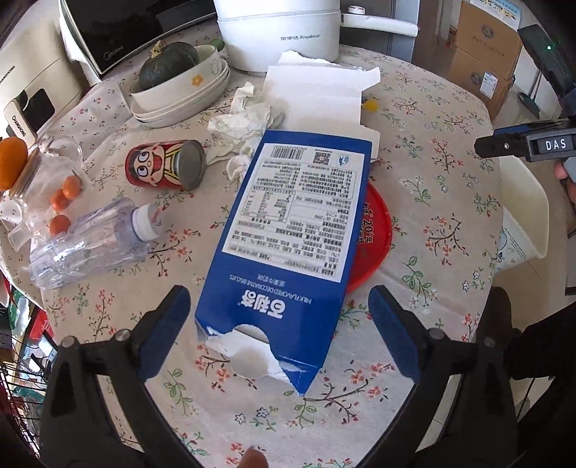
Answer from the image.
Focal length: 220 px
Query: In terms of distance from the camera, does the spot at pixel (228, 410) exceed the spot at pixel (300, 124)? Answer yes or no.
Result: no
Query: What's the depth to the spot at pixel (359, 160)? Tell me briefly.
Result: 0.146 m from the camera.
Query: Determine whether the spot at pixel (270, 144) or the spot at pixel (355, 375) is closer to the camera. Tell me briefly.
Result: Pretty sure it's the spot at pixel (355, 375).
